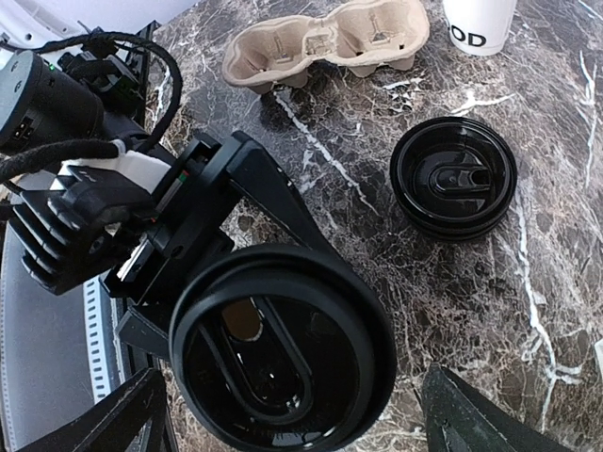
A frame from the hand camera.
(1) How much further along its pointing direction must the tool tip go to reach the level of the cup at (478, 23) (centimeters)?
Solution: Looks like 21.2cm.
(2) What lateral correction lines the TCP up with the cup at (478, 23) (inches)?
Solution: Around 6.5in right.
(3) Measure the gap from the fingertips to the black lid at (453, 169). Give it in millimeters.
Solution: Close to 188mm.
